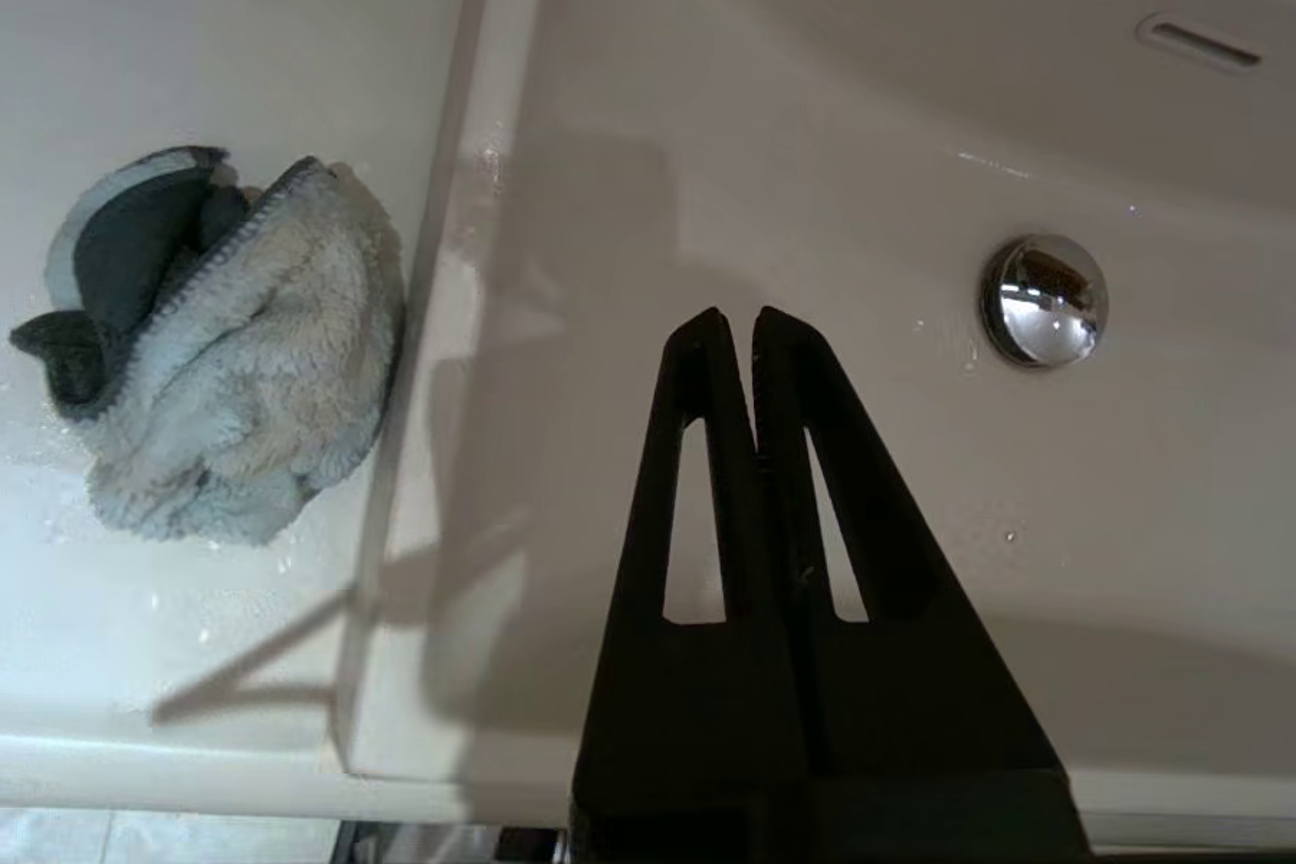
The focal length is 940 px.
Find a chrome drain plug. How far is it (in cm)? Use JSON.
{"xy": [1044, 282], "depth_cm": 45.1}
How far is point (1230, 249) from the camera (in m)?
0.498
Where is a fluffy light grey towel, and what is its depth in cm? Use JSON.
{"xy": [215, 344], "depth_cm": 23.7}
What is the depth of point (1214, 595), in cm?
46.6
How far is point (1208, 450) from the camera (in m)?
0.479
